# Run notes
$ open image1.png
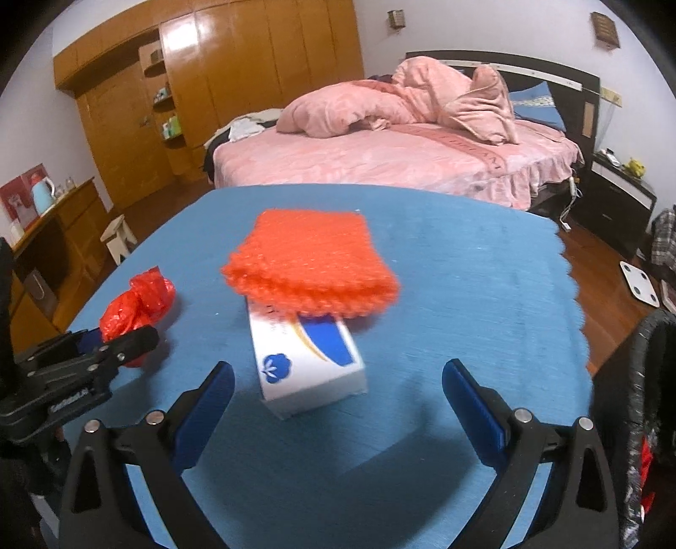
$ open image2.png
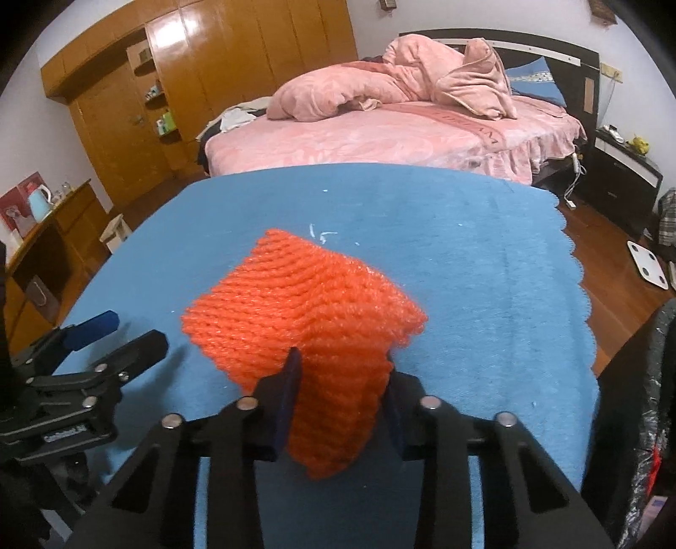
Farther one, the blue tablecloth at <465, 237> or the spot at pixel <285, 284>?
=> The blue tablecloth at <465, 237>.
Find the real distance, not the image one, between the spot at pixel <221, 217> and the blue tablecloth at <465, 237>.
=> About 26 centimetres.
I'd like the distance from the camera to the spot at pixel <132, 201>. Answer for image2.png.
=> About 245 centimetres.
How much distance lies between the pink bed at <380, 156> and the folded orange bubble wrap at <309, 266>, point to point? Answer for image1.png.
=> About 57 centimetres.
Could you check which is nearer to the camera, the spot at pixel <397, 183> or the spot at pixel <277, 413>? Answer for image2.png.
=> The spot at pixel <277, 413>.
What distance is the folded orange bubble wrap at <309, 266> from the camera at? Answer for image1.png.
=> About 14 centimetres.
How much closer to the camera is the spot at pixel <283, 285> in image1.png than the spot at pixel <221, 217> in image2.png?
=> 15 centimetres.
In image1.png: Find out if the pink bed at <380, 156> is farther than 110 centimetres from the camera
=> Nope.
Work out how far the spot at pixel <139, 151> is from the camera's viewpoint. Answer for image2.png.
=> About 212 centimetres.
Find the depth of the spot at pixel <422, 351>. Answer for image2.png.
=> About 13 centimetres.
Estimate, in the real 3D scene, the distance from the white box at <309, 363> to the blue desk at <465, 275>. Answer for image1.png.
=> About 15 centimetres.
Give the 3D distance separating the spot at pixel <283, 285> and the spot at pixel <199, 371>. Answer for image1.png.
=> About 11 centimetres.
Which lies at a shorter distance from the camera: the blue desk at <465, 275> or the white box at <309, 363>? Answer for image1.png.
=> The white box.
